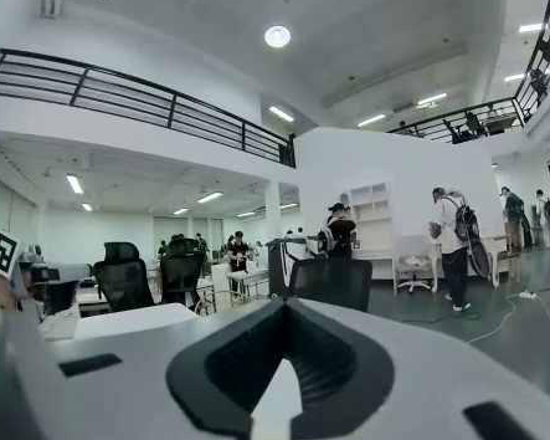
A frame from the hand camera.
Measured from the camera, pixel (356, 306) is seventy-four centimetres away.
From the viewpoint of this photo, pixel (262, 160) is three hundred eighty centimetres away.
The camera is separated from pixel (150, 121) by two hundred fifty-one centimetres.
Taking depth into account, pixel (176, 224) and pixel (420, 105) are one thousand nine centimetres apart.
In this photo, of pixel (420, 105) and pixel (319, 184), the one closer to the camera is pixel (319, 184).
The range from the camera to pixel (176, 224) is six hundred sixty-six centimetres.
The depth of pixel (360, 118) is six hundred sixty-three centimetres.
